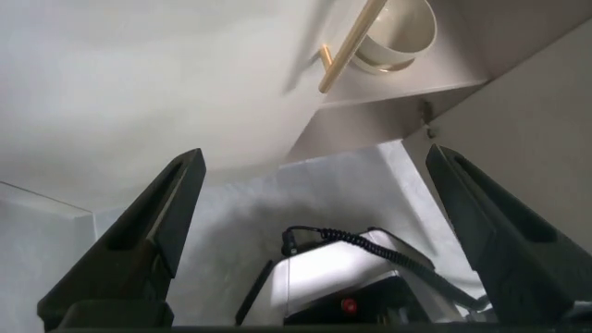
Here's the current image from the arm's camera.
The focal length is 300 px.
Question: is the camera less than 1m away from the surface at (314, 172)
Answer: yes

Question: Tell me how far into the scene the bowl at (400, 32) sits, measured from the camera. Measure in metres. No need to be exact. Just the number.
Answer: 0.56

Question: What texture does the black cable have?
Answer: Part of it is tightly coiled, giving it a ridged look.

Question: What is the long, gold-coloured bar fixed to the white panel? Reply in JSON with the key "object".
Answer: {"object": "door handle"}

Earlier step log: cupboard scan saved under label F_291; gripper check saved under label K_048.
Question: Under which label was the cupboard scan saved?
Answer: The cupboard scan was saved under label F_291.

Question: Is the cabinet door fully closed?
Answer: No, it's open.

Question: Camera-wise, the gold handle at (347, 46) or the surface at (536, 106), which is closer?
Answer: gold handle at (347, 46)

